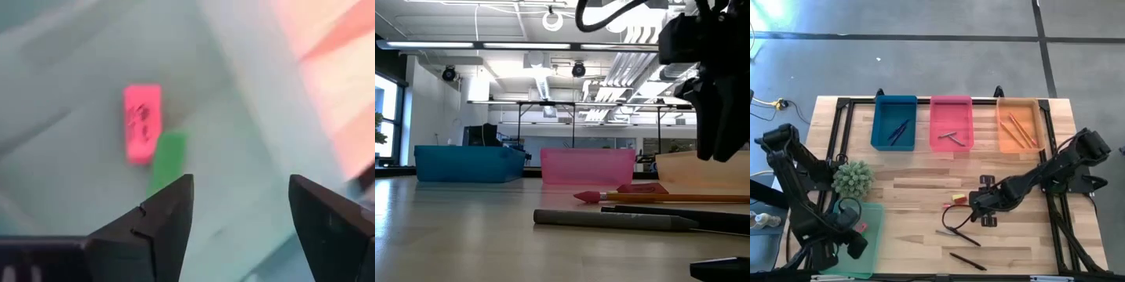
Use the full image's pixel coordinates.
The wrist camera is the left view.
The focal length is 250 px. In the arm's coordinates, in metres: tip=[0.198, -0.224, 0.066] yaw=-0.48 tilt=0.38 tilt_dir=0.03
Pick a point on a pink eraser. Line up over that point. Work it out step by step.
Pink eraser: pixel (142, 122)
Spot straight below the gripper: (199, 150)
Gap right in the image ~ -0.040 m
Gap up in the image ~ 0.023 m
Image right, in the arm's axes = (cos(yaw), sin(yaw)) = (cos(-0.48), sin(-0.48)) = (0.887, -0.462)
Image up, in the arm's axes = (-sin(yaw), cos(yaw)) = (0.462, 0.887)
Move = gap right * image right + gap up * image up = -0.040 * (0.887, -0.462) + 0.023 * (0.462, 0.887) = (-0.025, 0.039) m
Target = tip + move = (0.198, -0.224) + (-0.025, 0.039) = (0.173, -0.185) m
Length of the move = sqrt((-0.025)**2 + 0.039**2) = 0.046 m
Lined up before moving (within 0.02 m)? 0.046 >= 0.02, so no
